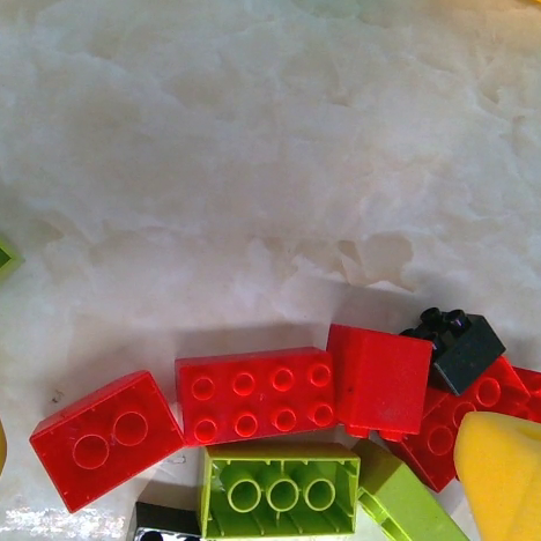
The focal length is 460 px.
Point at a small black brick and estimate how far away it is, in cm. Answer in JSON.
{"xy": [459, 347], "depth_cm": 18.9}
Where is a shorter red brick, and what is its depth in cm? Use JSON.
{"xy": [106, 436], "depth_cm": 16.6}
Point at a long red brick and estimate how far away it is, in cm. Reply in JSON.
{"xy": [257, 393], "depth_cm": 17.9}
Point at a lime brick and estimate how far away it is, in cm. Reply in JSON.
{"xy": [278, 489], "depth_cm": 18.4}
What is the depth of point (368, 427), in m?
0.18
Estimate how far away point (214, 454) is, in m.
0.18
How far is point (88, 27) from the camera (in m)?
0.19
